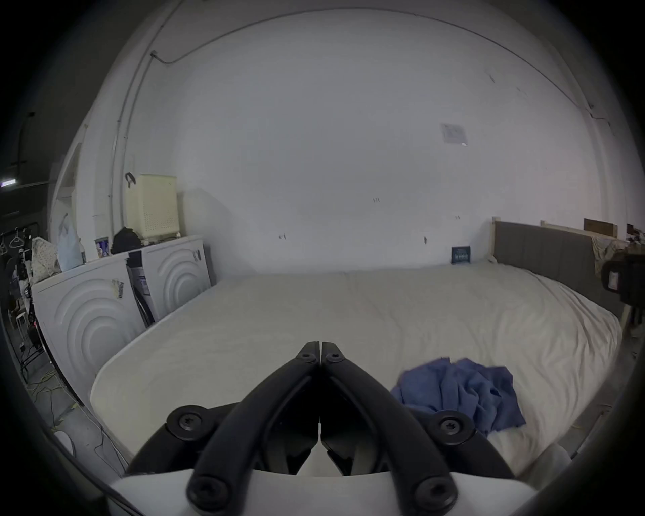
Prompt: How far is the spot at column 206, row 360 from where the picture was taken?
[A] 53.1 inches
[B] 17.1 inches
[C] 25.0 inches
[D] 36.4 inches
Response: B

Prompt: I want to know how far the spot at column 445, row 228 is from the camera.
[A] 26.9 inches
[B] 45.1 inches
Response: B

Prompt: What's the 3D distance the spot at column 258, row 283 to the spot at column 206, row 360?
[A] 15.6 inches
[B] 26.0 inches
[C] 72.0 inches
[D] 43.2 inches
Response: B

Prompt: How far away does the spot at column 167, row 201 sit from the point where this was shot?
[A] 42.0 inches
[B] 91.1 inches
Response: A

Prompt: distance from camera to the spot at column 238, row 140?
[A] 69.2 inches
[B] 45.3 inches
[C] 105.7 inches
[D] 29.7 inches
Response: B

